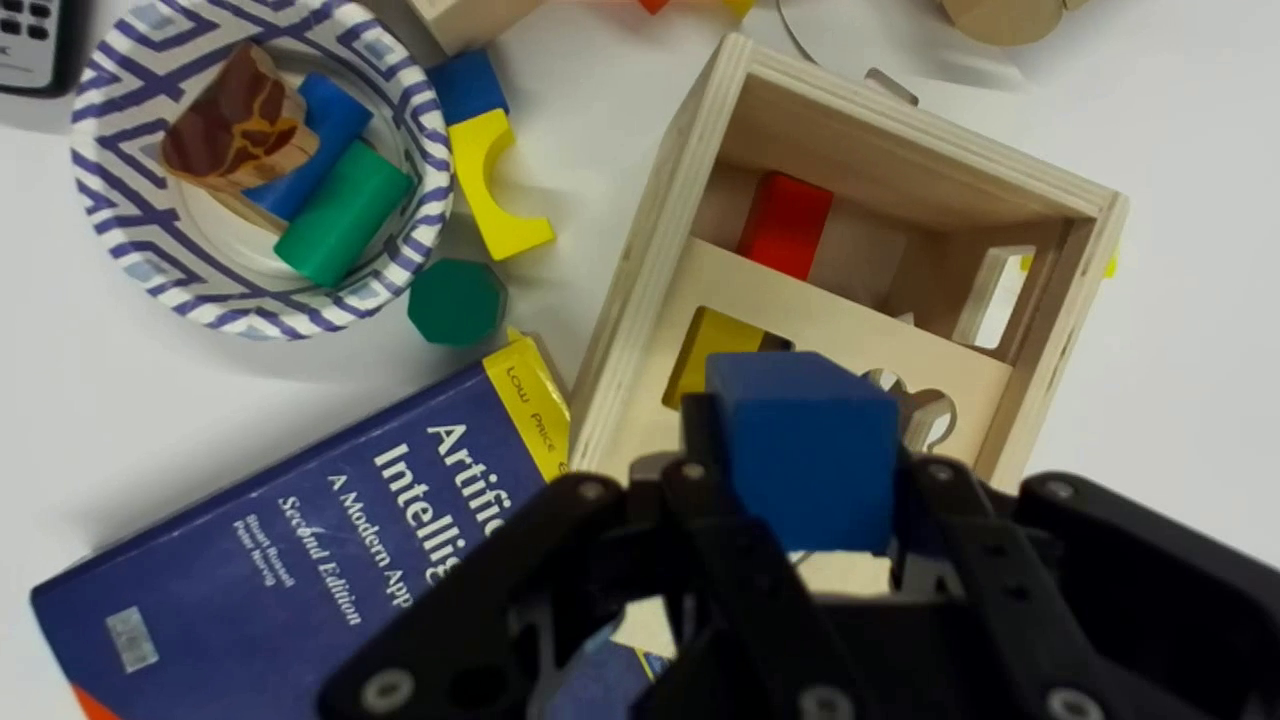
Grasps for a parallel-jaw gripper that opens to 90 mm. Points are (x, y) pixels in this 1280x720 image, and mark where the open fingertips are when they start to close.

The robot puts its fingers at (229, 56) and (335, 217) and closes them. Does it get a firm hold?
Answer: No

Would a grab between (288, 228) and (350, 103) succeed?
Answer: Yes

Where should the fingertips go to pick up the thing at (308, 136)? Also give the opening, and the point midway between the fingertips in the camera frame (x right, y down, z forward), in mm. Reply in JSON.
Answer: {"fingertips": [[273, 230], [292, 43]], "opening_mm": 73, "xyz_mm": [-143, -90, 290]}

